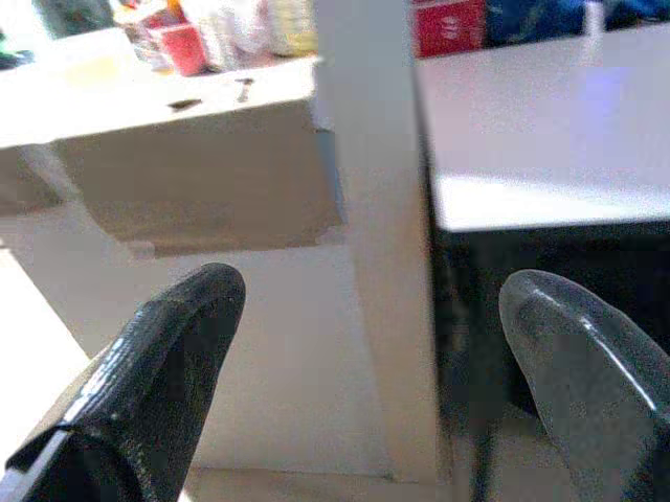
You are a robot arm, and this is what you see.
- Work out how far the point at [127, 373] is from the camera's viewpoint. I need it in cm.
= 6.1
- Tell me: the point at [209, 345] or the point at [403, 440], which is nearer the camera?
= point at [209, 345]
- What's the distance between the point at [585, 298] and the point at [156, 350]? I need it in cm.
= 7.6
